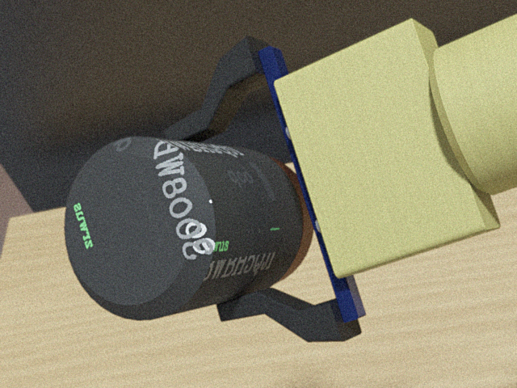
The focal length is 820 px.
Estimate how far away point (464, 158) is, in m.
0.24
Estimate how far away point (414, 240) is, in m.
0.26
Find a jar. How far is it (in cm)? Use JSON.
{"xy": [182, 225], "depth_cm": 26.0}
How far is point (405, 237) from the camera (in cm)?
26.2
